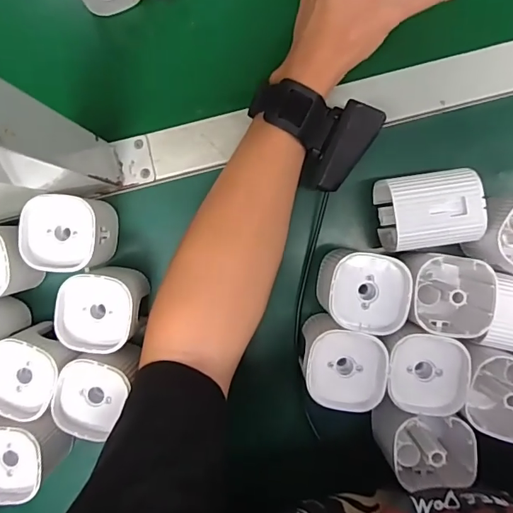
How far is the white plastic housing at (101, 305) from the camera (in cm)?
35.7
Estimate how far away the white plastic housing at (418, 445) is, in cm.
33.1
